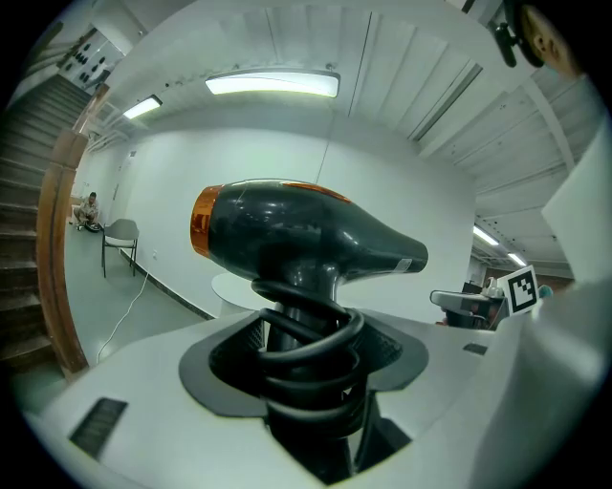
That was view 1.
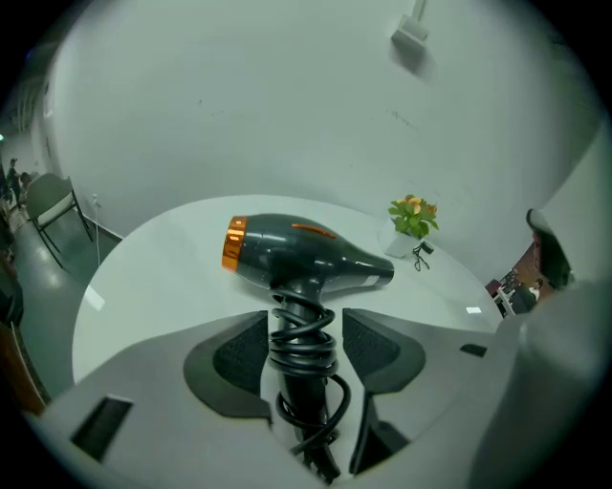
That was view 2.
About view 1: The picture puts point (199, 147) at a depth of 131 cm.
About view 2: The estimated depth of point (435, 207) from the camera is 26 cm.
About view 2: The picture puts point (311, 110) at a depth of 30 cm.
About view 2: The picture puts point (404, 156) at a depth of 36 cm.
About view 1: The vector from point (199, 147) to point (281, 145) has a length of 105 cm.
